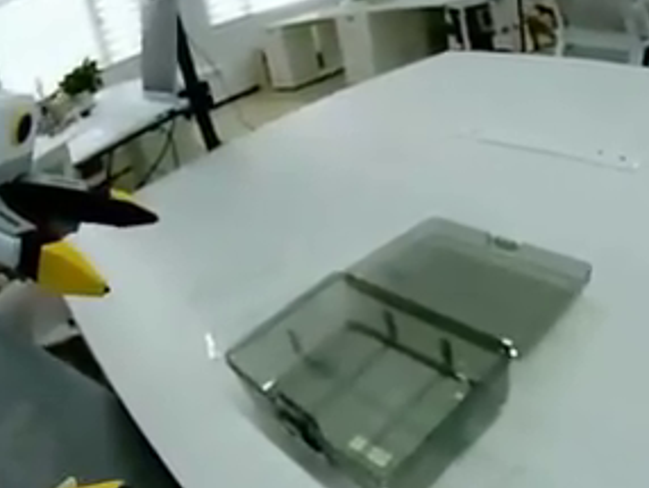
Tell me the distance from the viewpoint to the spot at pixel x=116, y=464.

0.320 m

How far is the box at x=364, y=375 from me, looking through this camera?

0.338 m

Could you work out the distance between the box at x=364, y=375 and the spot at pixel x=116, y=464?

0.207 m

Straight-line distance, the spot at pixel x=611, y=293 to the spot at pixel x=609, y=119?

0.447 m

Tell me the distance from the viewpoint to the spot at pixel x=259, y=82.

5.040 m

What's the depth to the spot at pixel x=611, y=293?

0.336 m

